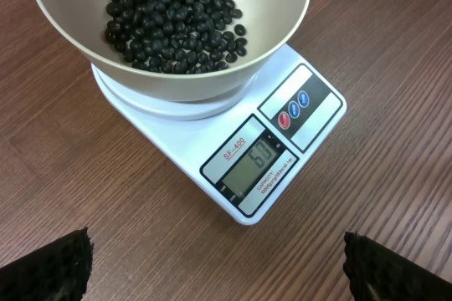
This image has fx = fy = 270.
fingertip offset to the bowl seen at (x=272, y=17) (centimeters): right: 3.8, up: 7.4, forward: 16.3
end effector to the scale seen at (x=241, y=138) axial (centimeters): 13.4
the display depth (centimeters): 22.1
the display left/right from fingers (centimeters): right: 2.5
the scale lateral side relative to the gripper: right
